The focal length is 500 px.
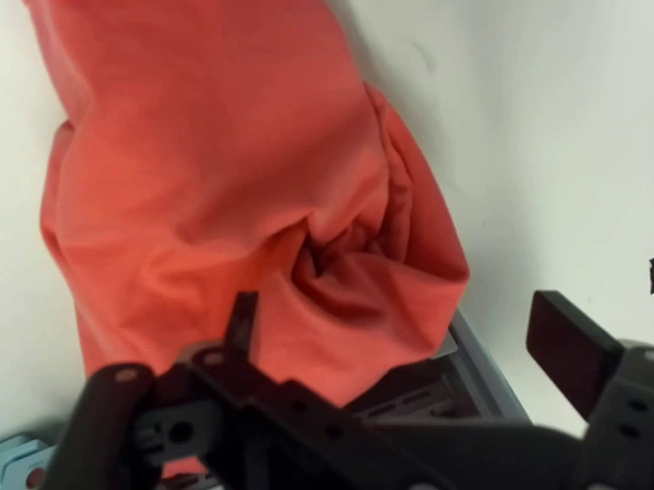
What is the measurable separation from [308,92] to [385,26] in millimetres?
57

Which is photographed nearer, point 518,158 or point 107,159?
point 107,159

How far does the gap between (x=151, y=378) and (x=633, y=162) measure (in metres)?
0.316

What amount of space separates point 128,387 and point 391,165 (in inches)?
6.01

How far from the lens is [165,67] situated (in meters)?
0.176

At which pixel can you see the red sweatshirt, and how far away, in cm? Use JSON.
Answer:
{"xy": [190, 156], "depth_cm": 18.1}

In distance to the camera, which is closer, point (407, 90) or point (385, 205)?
point (385, 205)

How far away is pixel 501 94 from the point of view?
0.858 feet

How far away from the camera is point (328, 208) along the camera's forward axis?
195 millimetres

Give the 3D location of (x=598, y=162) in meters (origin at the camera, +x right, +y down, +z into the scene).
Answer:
(0.161, -0.049, 0.309)

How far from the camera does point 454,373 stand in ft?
0.921

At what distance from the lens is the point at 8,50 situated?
0.189 metres

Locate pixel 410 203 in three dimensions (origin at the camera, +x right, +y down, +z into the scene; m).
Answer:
(0.037, -0.019, 0.224)

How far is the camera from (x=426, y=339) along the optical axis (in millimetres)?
210

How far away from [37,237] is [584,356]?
246 millimetres

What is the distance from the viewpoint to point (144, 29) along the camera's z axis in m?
0.172

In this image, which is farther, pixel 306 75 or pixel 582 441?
pixel 306 75

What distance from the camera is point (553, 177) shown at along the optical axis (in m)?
0.309
